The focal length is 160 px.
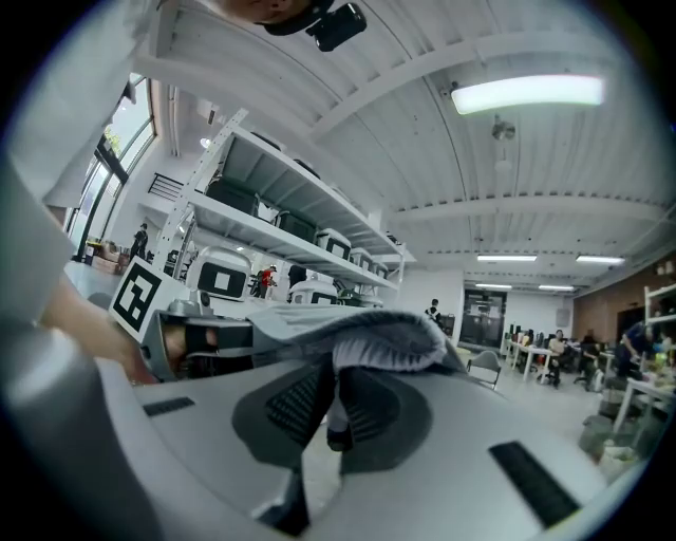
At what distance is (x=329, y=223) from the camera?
4.871 ft

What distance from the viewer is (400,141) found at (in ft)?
4.457

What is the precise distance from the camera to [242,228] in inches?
31.55

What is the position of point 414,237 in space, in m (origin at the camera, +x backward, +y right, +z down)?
(-3.343, 1.690, -0.770)

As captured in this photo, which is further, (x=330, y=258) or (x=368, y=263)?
(x=368, y=263)

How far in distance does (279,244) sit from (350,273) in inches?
25.45

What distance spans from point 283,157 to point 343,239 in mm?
725

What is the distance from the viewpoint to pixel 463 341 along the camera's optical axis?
458.6 centimetres

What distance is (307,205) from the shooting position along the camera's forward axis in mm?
1223

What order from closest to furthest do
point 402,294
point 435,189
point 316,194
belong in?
point 316,194, point 435,189, point 402,294

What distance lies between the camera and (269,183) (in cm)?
98.9

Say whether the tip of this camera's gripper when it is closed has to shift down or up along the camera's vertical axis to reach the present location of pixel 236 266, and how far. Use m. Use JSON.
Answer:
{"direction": "up", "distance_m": 0.077}

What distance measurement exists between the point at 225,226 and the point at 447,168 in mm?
2295

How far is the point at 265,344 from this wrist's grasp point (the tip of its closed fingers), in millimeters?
71

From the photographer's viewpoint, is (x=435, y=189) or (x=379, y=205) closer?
(x=435, y=189)

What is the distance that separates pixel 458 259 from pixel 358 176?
331.5 cm

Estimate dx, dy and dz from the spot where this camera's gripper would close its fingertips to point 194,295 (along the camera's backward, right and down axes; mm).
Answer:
(-44, -166, -24)

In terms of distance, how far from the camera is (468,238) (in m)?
2.663

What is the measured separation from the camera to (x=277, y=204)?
4.214 feet

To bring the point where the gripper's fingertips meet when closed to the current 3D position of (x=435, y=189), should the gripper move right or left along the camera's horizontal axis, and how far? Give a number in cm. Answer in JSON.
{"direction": "right", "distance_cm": 135.9}

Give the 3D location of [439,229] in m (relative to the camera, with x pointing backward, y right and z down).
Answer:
(-2.758, 1.963, -0.814)

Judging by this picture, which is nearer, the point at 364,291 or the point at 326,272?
the point at 326,272

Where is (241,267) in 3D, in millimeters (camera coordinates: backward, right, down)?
(-779, -530, -19)

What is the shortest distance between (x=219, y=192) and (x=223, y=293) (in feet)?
1.704

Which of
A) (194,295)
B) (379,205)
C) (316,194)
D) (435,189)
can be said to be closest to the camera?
(194,295)

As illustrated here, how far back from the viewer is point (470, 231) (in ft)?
8.033

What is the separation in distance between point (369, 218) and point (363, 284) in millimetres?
1120
